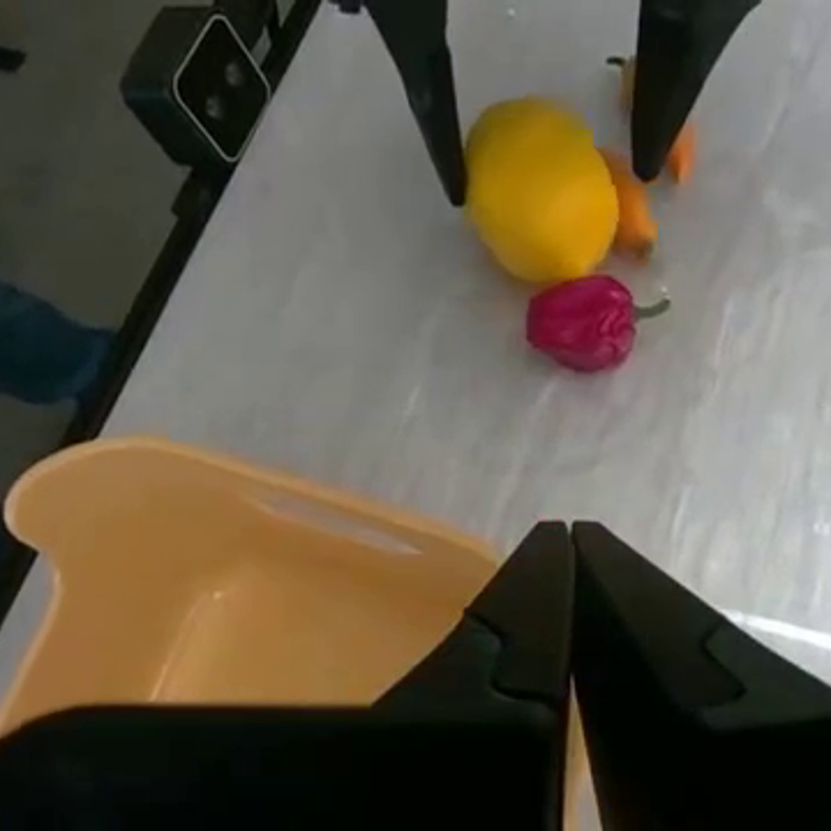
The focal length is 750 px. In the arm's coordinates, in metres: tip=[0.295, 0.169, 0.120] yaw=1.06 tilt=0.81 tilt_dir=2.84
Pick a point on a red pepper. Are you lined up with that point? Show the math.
Red pepper: at (580, 312)
Where the gripper would land, going straight down: (627, 657)
Offset right in the picture ≈ -0.007 m
Offset up in the picture ≈ 0.103 m
Picture right, in the arm's axes = (cos(yaw), sin(yaw)) = (cos(1.06), sin(1.06)) = (0.489, 0.872)
Picture up, in the arm's axes = (-sin(yaw), cos(yaw)) = (-0.872, 0.489)
Move = offset right · picture right + offset up · picture up = -0.007 · (0.489, 0.872) + 0.103 · (-0.872, 0.489) = (-0.093, 0.044) m
New position = tip + move = (0.295, 0.169) + (-0.093, 0.044) = (0.202, 0.213) m
Length of the move = √((-0.093)² + 0.044²) = 0.103 m
Lined up (within 0.02 m)? 0.103 ≥ 0.02, so no
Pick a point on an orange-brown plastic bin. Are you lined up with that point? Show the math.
Orange-brown plastic bin: at (257, 589)
Where the gripper would land, going straight down: (627, 657)
Offset right in the picture ≈ -0.117 m
Offset up in the picture ≈ 0.022 m
Picture right, in the arm's axes = (cos(yaw), sin(yaw)) = (cos(1.06), sin(1.06)) = (0.489, 0.872)
Picture up, in the arm's axes = (-sin(yaw), cos(yaw)) = (-0.872, 0.489)
Move = offset right · picture right + offset up · picture up = -0.117 · (0.489, 0.872) + 0.022 · (-0.872, 0.489) = (-0.076, -0.091) m
New position = tip + move = (0.295, 0.169) + (-0.076, -0.091) = (0.219, 0.078) m
Length of the move = √((-0.076)² + (-0.091)²) = 0.119 m
Lined up (within 0.02 m)? 0.119 ≥ 0.02, so no
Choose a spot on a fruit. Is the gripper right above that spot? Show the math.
Fruit: at (538, 199)
Where the gripper would land, going straight down: (627, 657)
Offset right in the picture ≈ -0.016 m
Offset up in the picture ≈ 0.133 m
Picture right, in the arm's axes = (cos(yaw), sin(yaw)) = (cos(1.06), sin(1.06)) = (0.489, 0.872)
Picture up, in the arm's axes = (-sin(yaw), cos(yaw)) = (-0.872, 0.489)
Move = offset right · picture right + offset up · picture up = -0.016 · (0.489, 0.872) + 0.133 · (-0.872, 0.489) = (-0.124, 0.051) m
New position = tip + move = (0.295, 0.169) + (-0.124, 0.051) = (0.171, 0.220) m
Length of the move = √((-0.124)² + 0.051²) = 0.134 m
Lined up (within 0.02 m)? 0.134 ≥ 0.02, so no
